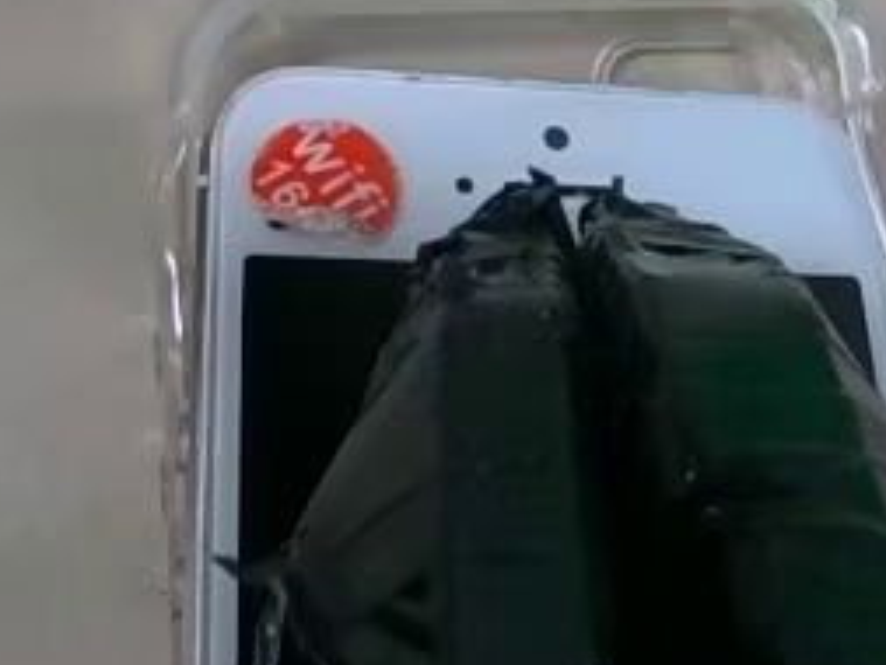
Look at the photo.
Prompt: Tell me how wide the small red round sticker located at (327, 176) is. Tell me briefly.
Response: It's about 0.4 in across.

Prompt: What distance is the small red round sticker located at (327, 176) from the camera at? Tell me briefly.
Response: It's about 4.1 in away.

